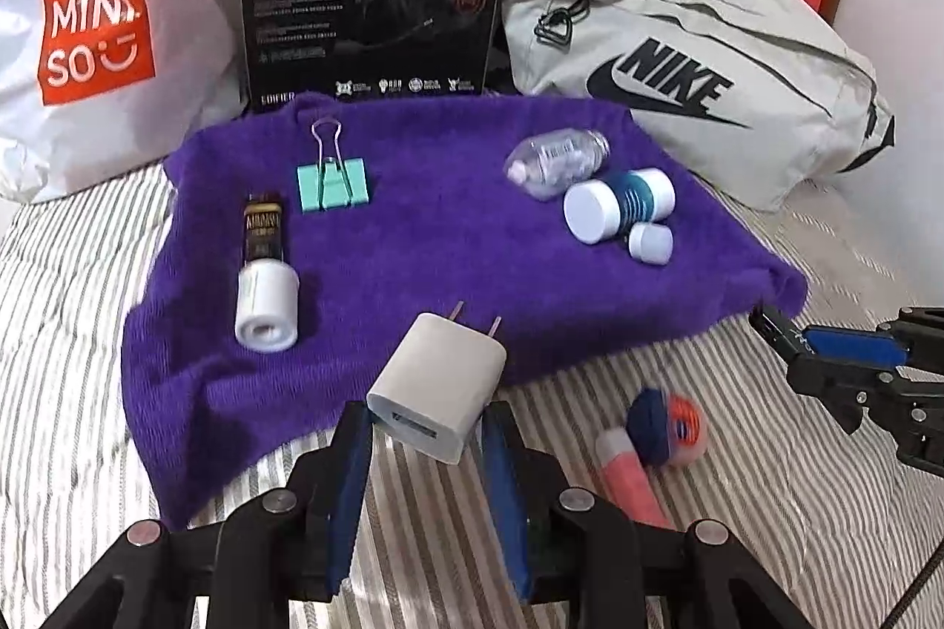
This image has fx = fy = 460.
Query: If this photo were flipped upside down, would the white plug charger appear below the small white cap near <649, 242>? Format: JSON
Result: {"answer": "no"}
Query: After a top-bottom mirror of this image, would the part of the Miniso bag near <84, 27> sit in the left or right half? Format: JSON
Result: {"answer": "left"}
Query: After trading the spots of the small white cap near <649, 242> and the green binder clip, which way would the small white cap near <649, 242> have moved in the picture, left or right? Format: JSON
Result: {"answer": "left"}
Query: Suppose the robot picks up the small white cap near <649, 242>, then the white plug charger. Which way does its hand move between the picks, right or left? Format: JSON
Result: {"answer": "left"}
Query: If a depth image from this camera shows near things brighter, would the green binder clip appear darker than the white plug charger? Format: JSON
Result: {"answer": "yes"}
